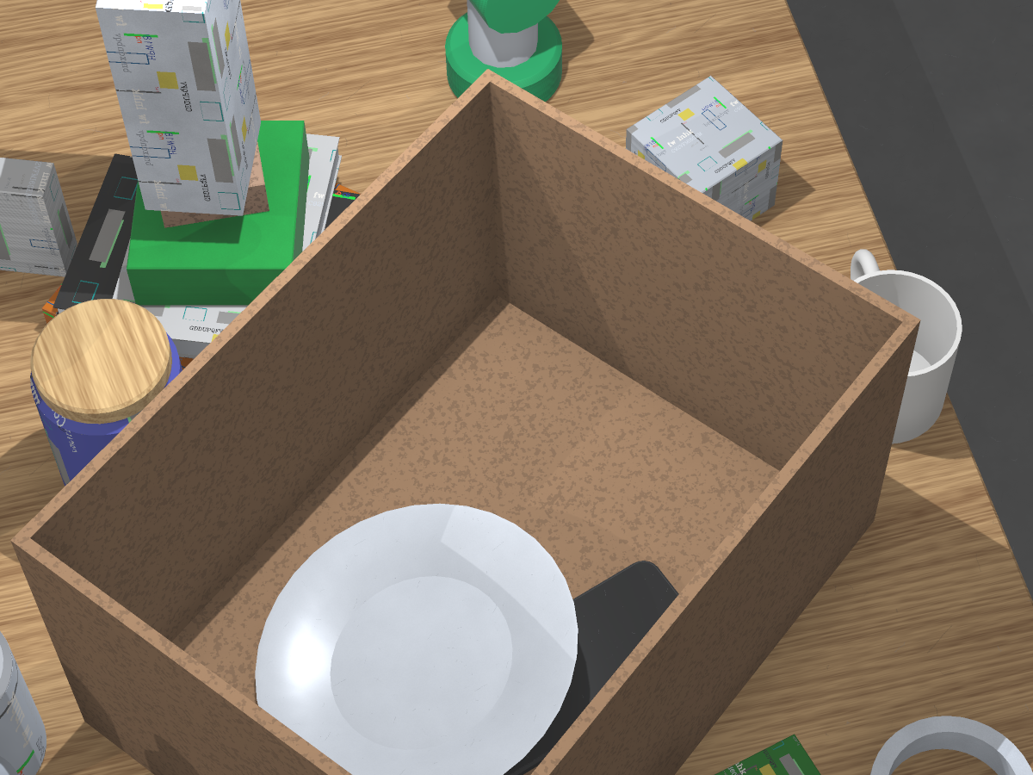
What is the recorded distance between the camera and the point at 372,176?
5.200 ft

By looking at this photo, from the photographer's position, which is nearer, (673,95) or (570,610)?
(570,610)

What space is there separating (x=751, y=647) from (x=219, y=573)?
327 millimetres

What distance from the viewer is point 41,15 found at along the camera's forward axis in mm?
1671

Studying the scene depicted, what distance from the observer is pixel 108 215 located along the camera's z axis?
4.991 ft

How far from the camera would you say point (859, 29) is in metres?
2.839

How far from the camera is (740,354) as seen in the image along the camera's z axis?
4.516 feet

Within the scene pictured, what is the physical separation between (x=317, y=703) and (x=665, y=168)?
16.57 inches

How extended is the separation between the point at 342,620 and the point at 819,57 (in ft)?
5.270

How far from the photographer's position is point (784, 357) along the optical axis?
1347 mm

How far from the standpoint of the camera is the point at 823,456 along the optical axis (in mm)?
1225

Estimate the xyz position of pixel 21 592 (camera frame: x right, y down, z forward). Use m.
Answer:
(-0.306, 0.126, 1.410)

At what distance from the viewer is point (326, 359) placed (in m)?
1.358

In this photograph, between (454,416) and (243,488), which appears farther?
(454,416)

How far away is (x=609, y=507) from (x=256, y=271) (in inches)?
10.48

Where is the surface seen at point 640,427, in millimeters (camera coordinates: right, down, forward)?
(79, 26, 1465)

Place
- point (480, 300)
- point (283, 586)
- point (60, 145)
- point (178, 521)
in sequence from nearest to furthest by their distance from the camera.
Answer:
point (178, 521)
point (283, 586)
point (480, 300)
point (60, 145)
